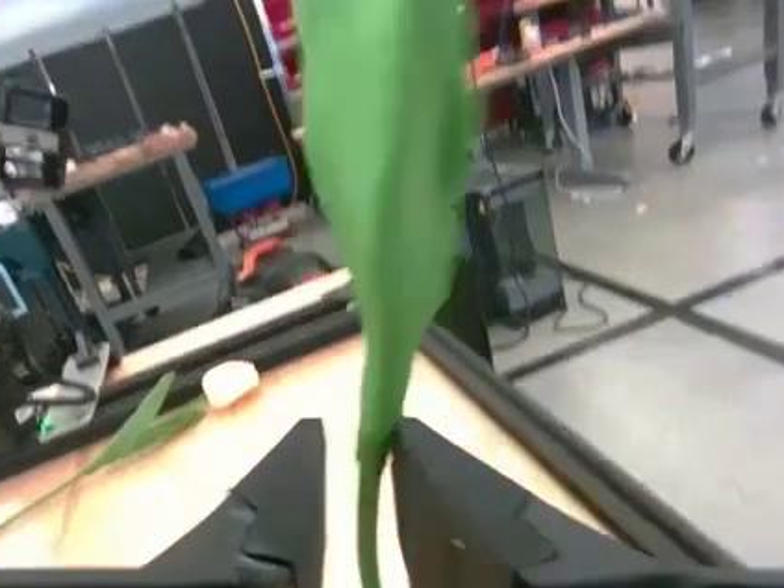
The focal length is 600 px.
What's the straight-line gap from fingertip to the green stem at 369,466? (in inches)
0.4
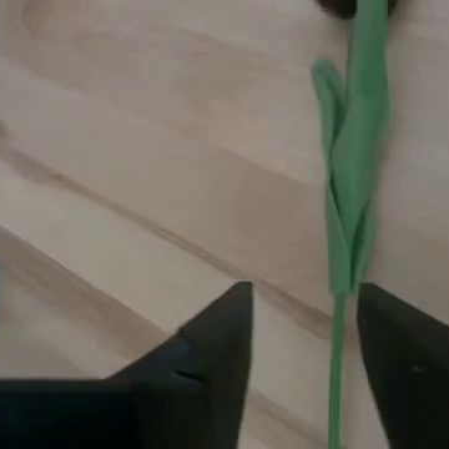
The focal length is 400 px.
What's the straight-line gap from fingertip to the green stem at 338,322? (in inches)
2.5
